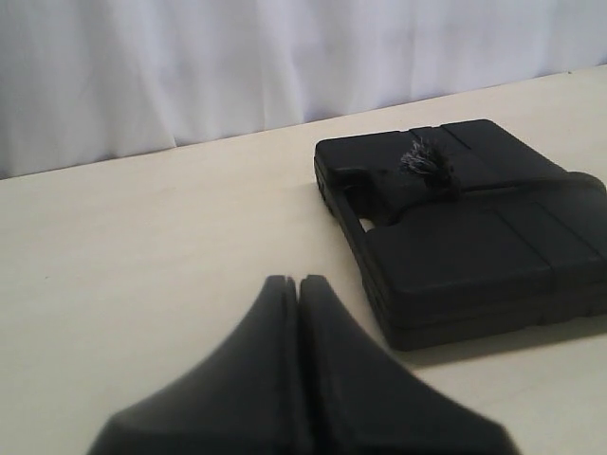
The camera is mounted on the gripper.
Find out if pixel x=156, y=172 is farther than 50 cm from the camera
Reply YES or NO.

YES

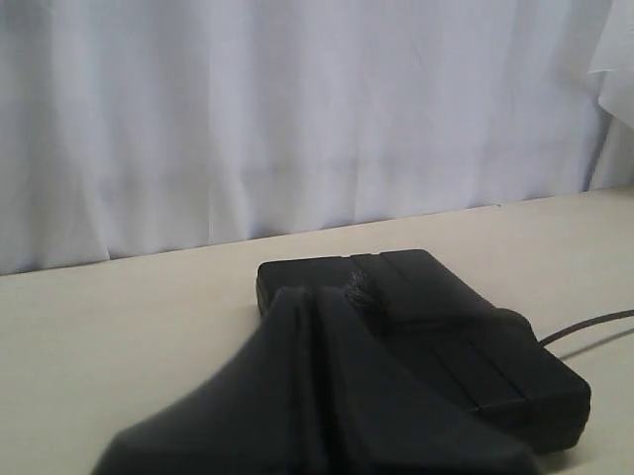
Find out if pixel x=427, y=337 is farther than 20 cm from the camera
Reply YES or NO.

YES

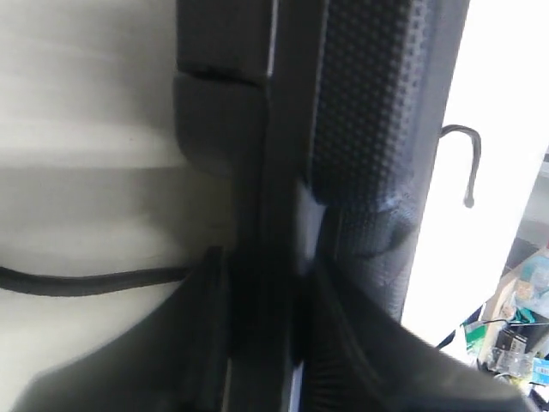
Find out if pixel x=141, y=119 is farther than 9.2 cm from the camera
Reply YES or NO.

YES

